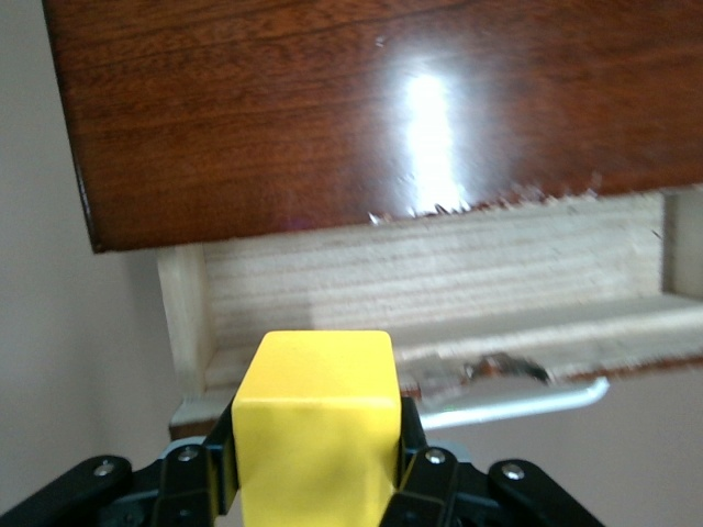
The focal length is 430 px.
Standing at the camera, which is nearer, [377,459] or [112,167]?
[377,459]

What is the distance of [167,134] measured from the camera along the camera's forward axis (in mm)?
160

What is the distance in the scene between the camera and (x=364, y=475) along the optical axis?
130mm

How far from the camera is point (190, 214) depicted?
164 mm

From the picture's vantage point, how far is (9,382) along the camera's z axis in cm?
30.5

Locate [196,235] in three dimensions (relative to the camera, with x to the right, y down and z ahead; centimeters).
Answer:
(-6.2, -1.2, 16.6)

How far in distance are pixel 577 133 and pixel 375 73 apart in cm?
8.8

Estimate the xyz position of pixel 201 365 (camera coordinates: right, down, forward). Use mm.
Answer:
(-78, 51, 217)

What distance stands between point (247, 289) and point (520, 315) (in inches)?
6.79

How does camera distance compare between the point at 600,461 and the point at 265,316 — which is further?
the point at 600,461

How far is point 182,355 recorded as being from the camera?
8.09 inches

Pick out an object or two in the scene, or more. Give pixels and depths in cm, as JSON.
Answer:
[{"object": "bar handle", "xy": [516, 401], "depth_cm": 25.4}, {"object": "block", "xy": [316, 423], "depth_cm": 12.6}]

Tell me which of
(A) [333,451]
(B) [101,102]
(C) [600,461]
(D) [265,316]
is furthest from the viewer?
(C) [600,461]

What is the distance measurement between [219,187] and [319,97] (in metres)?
0.052

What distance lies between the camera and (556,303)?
0.926 feet

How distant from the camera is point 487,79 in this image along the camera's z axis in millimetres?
170

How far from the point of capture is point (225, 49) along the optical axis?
15.8cm

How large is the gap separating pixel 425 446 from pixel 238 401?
0.183ft
